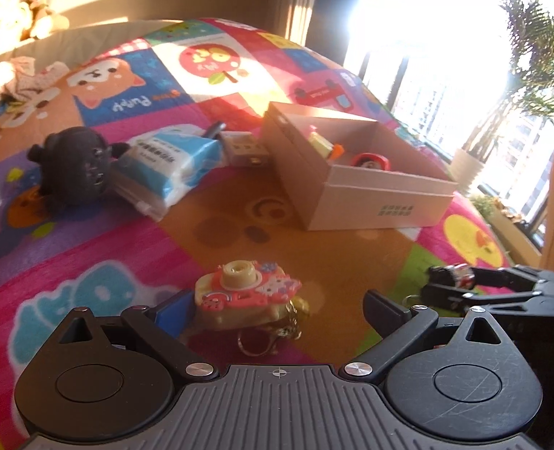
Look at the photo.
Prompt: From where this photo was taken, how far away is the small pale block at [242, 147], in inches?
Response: About 12.6 in

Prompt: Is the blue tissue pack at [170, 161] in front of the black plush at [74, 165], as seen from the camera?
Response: No

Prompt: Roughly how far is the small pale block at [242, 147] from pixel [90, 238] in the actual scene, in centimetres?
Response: About 20.7 cm

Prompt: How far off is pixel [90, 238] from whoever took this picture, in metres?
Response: About 0.179 m

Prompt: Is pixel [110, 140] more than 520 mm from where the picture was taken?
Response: No

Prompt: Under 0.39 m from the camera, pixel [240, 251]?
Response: Yes

